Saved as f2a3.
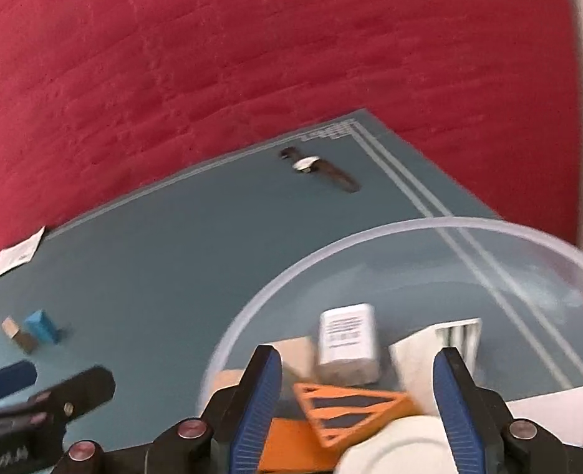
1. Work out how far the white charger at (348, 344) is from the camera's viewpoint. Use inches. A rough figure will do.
That's 8 inches.
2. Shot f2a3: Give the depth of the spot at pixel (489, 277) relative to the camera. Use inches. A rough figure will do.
It's about 9 inches away.
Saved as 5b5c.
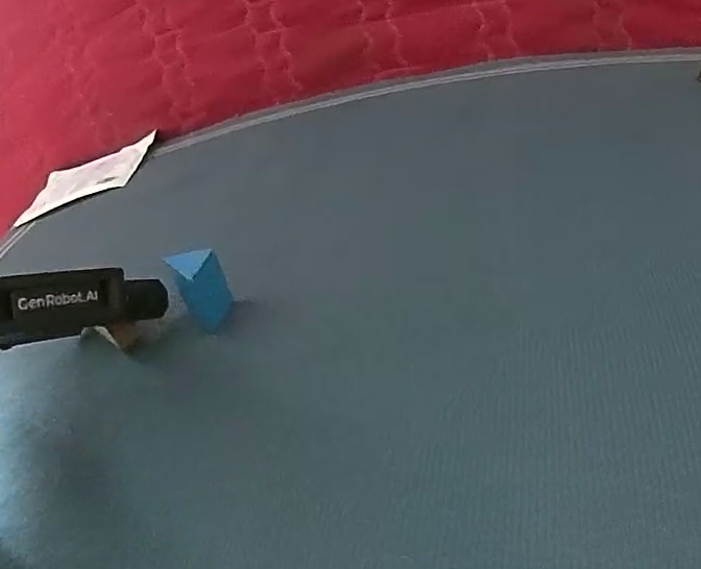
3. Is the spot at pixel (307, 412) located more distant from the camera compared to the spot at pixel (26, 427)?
No.
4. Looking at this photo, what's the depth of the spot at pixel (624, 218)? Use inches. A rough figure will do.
11 inches or so.
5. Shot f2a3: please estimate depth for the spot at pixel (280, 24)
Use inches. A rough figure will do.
I'd say 21 inches.
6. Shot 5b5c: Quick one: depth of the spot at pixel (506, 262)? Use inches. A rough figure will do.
Depth: 10 inches.
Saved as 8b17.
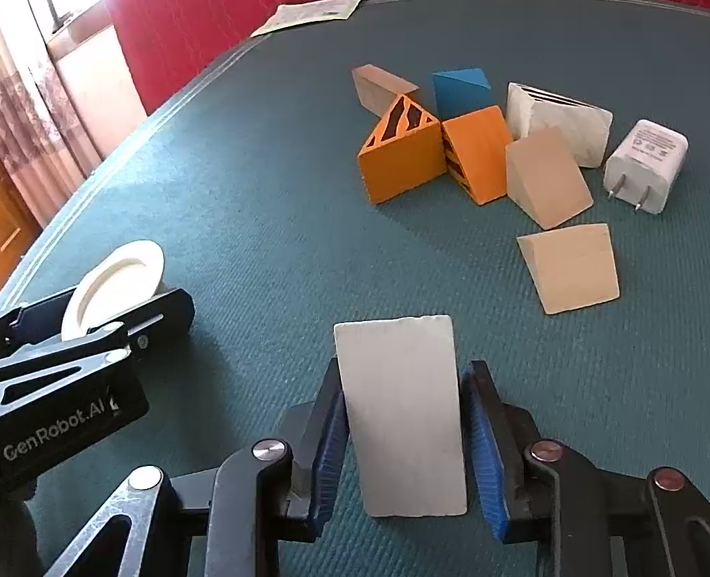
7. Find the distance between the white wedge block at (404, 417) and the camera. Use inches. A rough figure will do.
That's 4 inches.
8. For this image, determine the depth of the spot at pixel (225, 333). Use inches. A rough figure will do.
7 inches from the camera.
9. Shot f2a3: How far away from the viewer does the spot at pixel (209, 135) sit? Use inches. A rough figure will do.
24 inches from the camera.
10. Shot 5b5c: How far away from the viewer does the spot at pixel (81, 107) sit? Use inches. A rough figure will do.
Maybe 25 inches.
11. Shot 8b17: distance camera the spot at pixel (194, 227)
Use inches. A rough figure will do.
It's roughly 9 inches from the lens.
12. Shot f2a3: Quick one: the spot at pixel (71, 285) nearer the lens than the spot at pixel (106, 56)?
Yes.
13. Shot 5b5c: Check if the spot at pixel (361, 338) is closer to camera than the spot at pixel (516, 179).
Yes.
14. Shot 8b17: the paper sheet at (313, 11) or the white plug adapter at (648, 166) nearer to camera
It's the white plug adapter.
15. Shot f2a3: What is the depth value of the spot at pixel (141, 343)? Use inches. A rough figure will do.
Roughly 11 inches.
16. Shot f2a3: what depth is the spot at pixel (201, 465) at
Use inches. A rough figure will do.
Its depth is about 3 inches.
